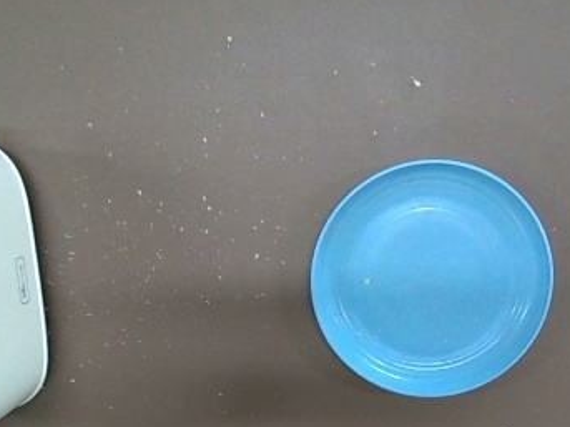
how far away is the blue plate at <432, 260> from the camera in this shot It's 54.2 centimeters away.
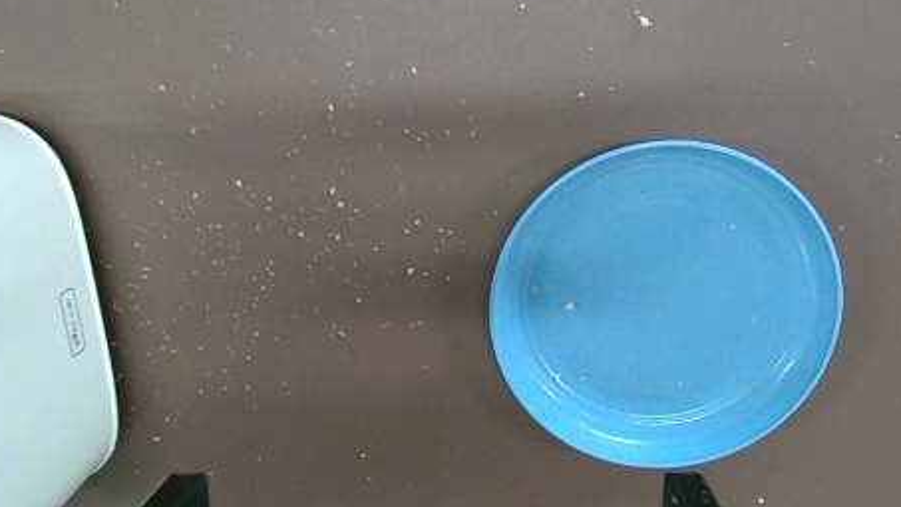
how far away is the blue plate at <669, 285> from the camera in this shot It's 45.0 centimeters away.
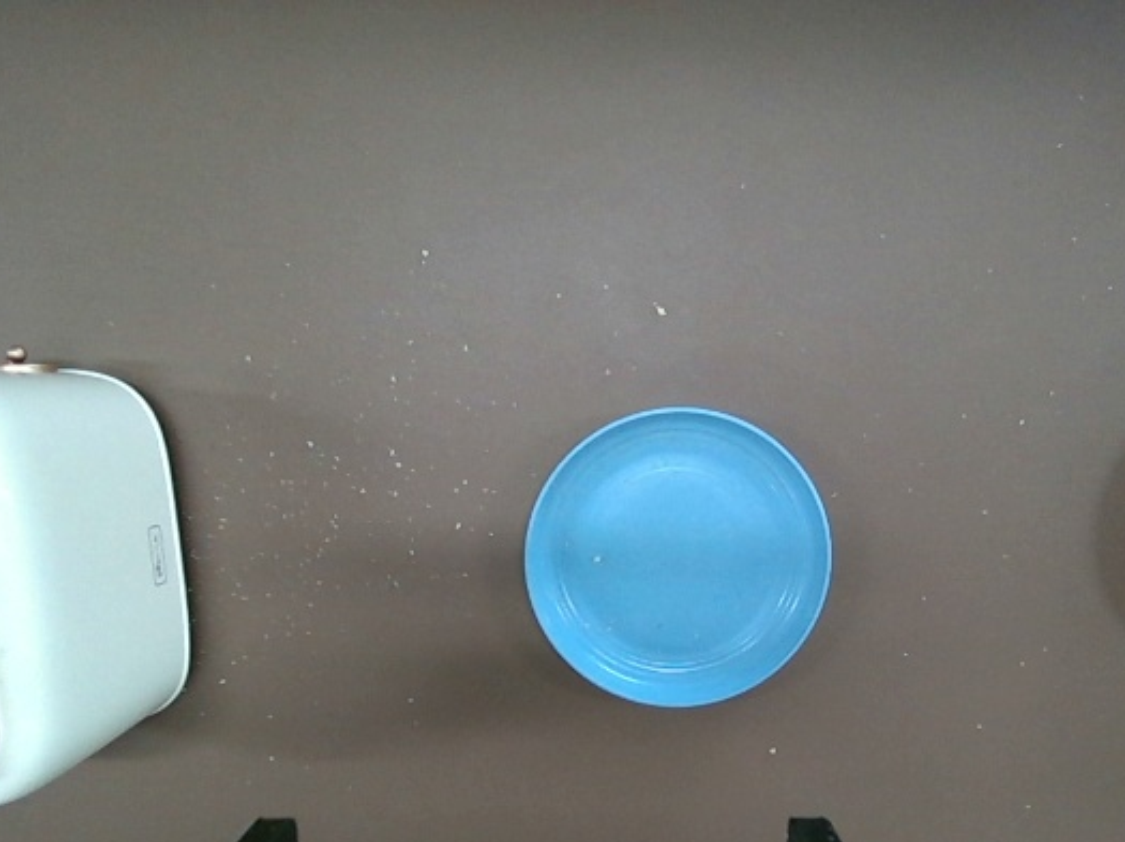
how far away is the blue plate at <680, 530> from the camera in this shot It's 55.2 centimeters away.
